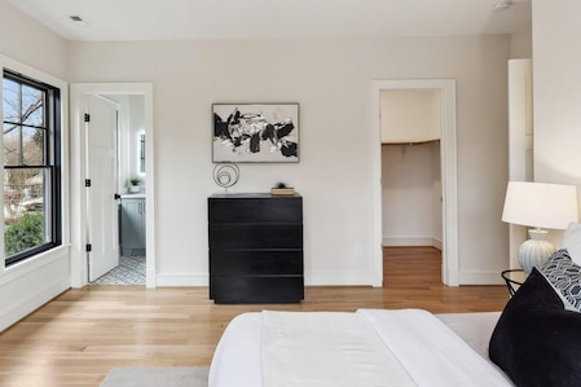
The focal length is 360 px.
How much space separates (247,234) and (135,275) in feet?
5.60

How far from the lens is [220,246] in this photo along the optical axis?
3454mm

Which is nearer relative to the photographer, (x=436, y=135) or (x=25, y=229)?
(x=25, y=229)

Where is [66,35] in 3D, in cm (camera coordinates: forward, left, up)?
(341, 232, 163)

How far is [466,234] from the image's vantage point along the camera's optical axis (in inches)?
159

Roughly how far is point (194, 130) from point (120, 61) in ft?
3.57

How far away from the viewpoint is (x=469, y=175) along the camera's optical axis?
3980mm

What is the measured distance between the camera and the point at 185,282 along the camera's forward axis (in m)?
3.84

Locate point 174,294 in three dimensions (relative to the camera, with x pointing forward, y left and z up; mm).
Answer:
(3632, 1190, -1006)

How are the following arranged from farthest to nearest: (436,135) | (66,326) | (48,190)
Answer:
(436,135) > (48,190) > (66,326)

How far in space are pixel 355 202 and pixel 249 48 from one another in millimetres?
1983

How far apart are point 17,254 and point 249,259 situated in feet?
6.74

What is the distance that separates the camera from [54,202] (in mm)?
3499

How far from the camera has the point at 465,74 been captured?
12.8 ft

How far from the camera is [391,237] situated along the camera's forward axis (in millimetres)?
5730

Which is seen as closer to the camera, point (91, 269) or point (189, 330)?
point (189, 330)

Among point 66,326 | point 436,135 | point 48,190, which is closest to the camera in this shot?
point 66,326

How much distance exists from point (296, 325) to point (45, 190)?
3074mm

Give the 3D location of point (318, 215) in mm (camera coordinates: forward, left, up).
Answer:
(3898, -281, -218)

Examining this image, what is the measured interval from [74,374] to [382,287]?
113 inches

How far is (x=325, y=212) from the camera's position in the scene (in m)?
3.90

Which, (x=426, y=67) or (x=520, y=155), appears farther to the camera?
(x=426, y=67)

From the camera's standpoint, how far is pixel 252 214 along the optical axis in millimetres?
3464
